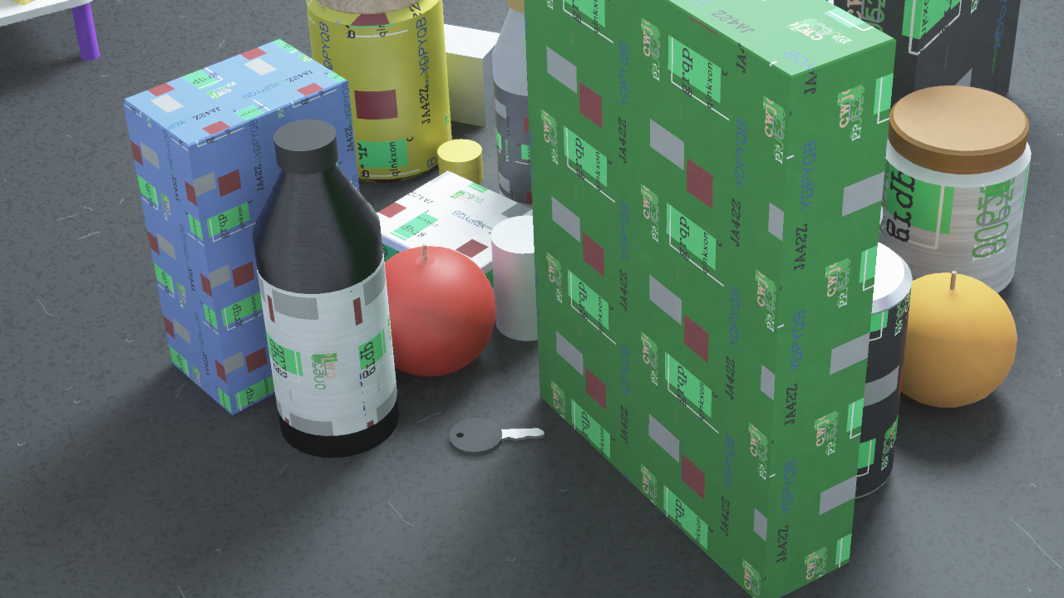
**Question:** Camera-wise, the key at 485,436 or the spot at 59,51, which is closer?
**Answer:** key at 485,436

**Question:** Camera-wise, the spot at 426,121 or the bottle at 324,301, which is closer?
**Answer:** bottle at 324,301

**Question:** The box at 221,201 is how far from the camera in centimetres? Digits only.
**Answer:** 92.1

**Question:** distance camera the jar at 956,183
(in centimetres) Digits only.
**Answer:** 99.7

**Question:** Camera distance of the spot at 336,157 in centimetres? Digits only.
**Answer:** 88.5

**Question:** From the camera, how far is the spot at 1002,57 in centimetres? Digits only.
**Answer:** 120.9

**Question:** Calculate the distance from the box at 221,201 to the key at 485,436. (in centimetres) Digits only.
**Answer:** 18.3

